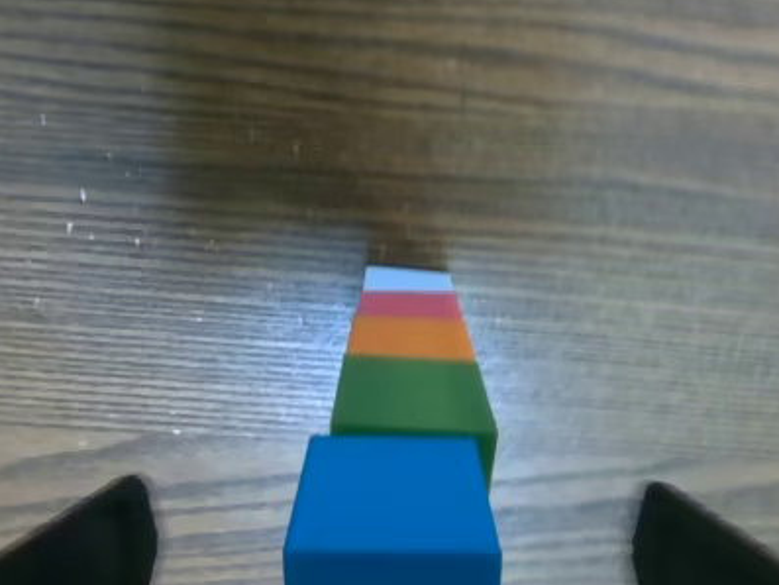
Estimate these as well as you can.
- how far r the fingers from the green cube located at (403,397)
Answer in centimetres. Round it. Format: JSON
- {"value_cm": 2}
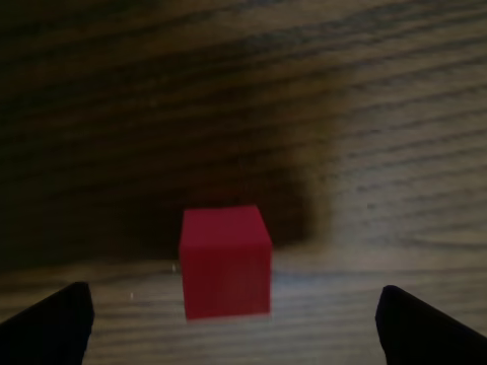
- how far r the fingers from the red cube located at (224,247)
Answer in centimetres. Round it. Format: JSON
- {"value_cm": 2}
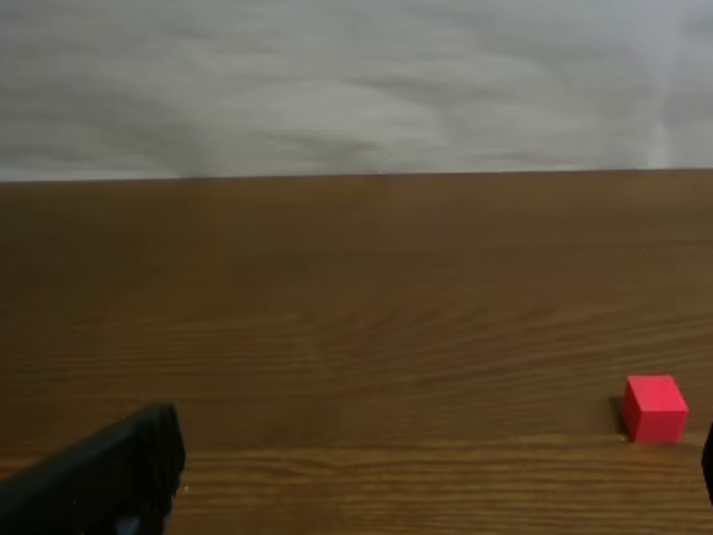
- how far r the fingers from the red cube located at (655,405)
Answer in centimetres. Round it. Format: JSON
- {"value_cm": 24}
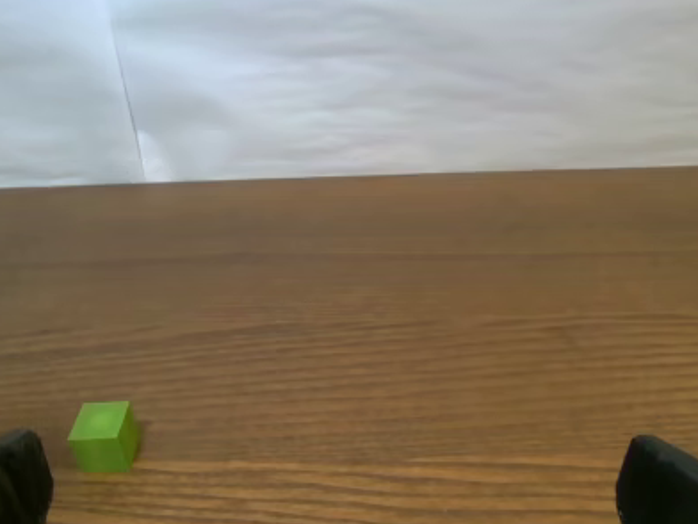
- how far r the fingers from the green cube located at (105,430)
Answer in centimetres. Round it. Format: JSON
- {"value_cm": 25}
